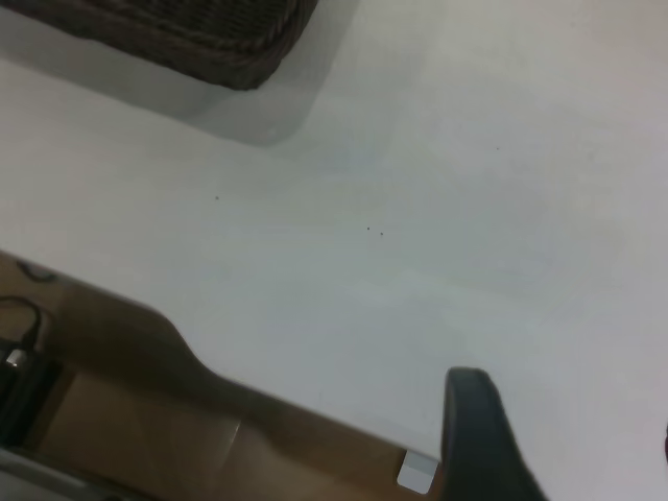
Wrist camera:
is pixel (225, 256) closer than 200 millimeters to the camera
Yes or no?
no

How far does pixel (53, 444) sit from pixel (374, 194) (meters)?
Approximately 0.855 meters.

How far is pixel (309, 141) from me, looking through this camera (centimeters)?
Looks like 45.3 centimeters.

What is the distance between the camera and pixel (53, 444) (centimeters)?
105.2 centimeters.

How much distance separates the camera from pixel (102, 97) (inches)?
Roughly 18.0 inches from the viewpoint.

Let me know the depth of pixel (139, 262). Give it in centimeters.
Roughly 42.1 centimeters from the viewpoint.

